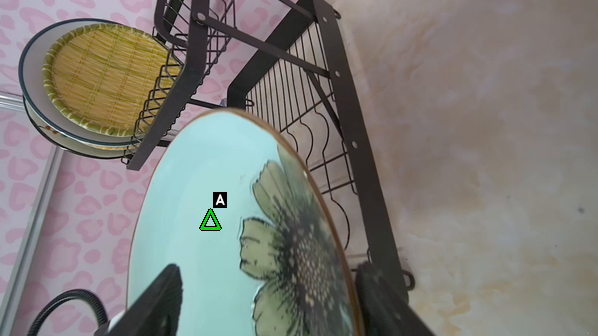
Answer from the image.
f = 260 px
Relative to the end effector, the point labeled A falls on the left.
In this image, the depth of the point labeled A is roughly 7.0 inches.
